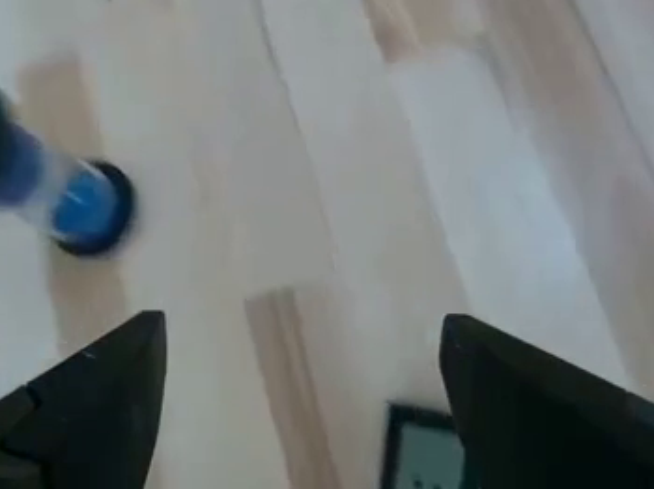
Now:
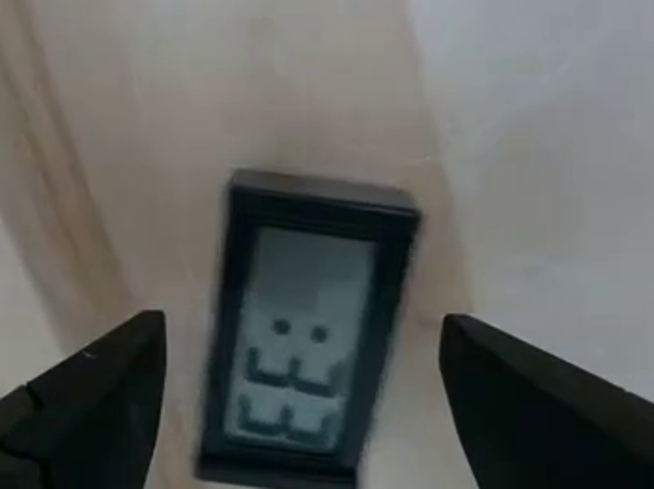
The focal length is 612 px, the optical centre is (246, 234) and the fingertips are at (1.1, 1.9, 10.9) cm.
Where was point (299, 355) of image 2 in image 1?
out of view
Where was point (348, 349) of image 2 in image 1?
out of view
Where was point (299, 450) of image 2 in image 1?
out of view
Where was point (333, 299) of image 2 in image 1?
[444, 468]
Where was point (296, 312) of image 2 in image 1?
[424, 475]
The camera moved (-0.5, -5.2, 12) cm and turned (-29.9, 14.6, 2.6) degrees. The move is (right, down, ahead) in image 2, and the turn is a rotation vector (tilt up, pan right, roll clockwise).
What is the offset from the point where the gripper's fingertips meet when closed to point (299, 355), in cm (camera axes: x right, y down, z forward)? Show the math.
In image 1: out of view, so can't triangulate
Estimated depth: about 11.6 cm
Right of the camera = (x - centre x) * depth / focal length = (299 - 246) * 11.6 / 612 = 1.0 cm
Down from the camera = (y - centre y) * depth / focal length = (355 - 234) * 11.6 / 612 = 2.3 cm
From the fingertips = (right, down, depth) - fingertips = (1.0, 2.3, 11.6) - (1.1, 1.9, 10.9) = (-0.1, 0.4, 0.7) cm
Is that point where the fingertips would close? yes
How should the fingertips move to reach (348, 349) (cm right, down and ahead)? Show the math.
In image 1: out of view, so can't triangulate
Estimated depth: about 11.6 cm
Right of the camera = (x - centre x) * depth / focal length = (348 - 246) * 11.6 / 612 = 1.9 cm
Down from the camera = (y - centre y) * depth / focal length = (349 - 234) * 11.6 / 612 = 2.2 cm
From the fingertips = (right, down, depth) - fingertips = (1.9, 2.2, 11.6) - (1.1, 1.9, 10.9) = (0.8, 0.3, 0.7) cm
Is that point where the fingertips would close? maybe
